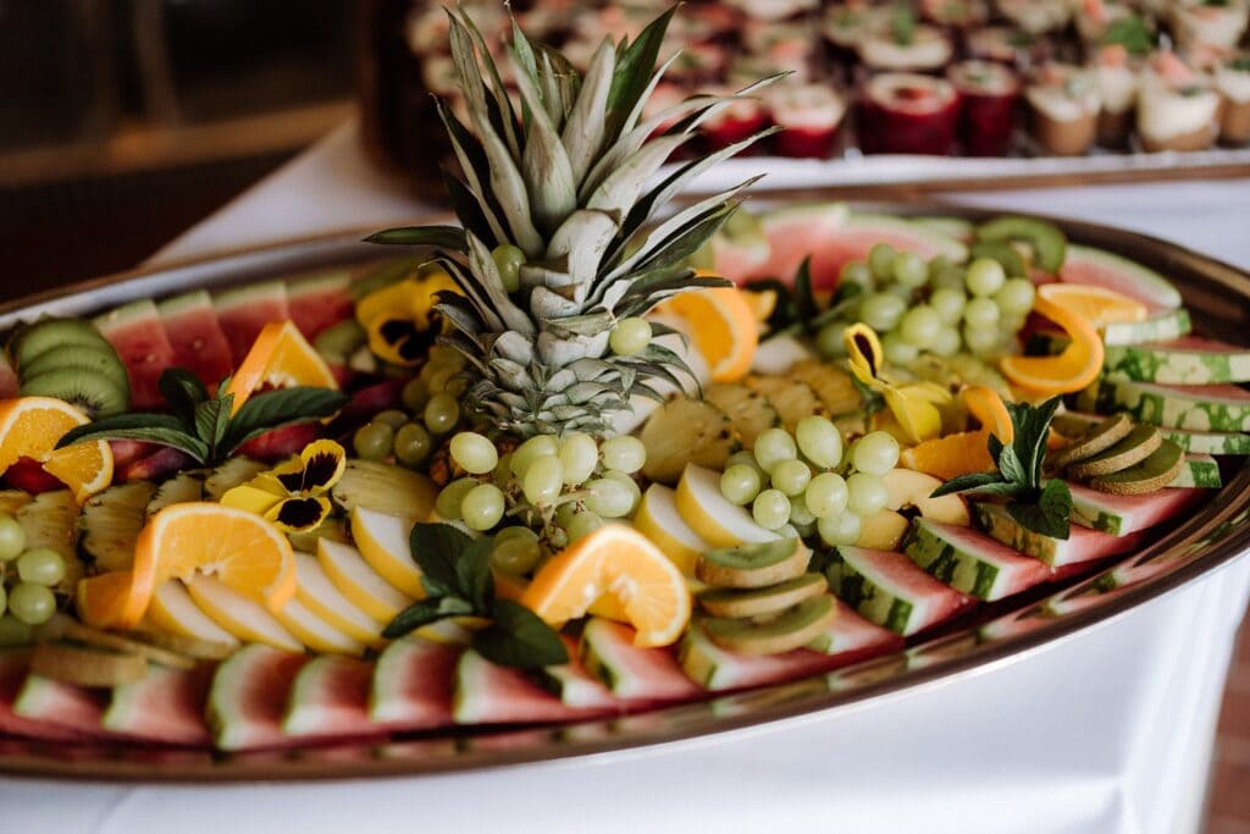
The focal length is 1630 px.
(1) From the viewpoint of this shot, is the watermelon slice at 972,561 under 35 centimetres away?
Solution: No
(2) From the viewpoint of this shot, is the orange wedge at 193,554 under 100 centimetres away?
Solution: Yes
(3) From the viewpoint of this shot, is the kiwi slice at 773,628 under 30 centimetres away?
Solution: No
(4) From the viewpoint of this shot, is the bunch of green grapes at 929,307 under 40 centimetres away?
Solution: No
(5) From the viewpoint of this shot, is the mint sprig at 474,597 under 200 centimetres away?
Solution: Yes
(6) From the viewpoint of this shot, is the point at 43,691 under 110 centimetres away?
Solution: Yes
